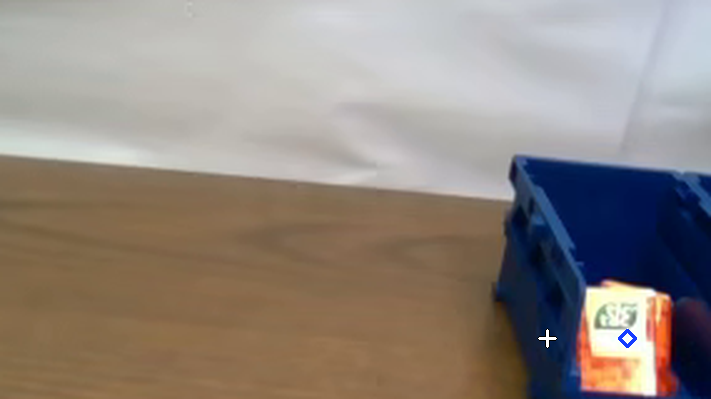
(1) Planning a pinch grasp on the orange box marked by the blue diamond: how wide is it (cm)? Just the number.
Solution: 4.2
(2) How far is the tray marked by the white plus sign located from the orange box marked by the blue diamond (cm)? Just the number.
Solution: 3.6
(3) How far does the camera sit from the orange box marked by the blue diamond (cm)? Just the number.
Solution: 37.7
